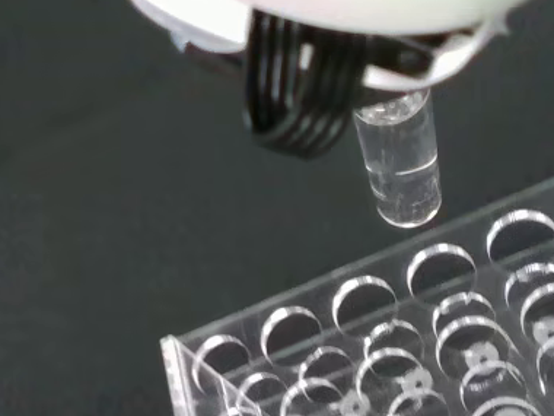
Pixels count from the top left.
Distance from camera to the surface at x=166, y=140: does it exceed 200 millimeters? yes
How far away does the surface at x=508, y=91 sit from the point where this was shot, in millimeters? 365 millimeters
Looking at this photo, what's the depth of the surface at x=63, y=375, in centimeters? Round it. 38 centimeters
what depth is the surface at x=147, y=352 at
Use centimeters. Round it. 37 centimeters
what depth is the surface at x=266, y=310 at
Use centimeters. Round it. 35 centimeters
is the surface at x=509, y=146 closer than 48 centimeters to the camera yes
